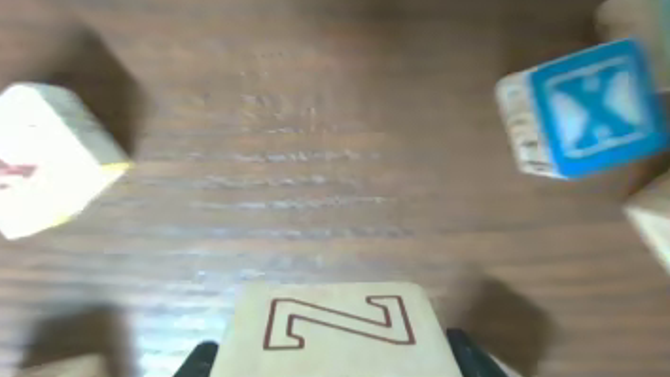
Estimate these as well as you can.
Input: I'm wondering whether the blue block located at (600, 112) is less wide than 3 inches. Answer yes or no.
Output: yes
